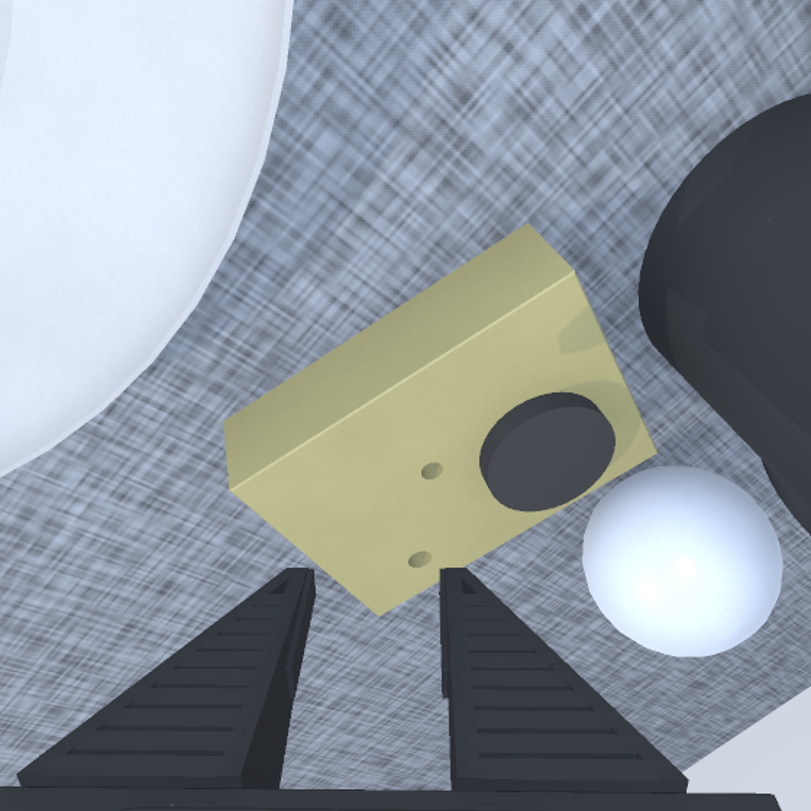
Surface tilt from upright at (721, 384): 1 degree
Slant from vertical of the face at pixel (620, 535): 0 degrees
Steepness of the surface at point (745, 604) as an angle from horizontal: 23 degrees
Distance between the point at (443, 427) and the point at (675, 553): 9.2 centimetres
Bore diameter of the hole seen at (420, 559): 0.8 centimetres
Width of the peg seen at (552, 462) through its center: 3.9 centimetres
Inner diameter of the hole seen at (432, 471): 0.6 centimetres
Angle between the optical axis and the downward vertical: 40 degrees
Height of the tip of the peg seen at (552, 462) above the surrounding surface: 0.7 centimetres
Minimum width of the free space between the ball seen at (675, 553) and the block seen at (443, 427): 2.1 centimetres
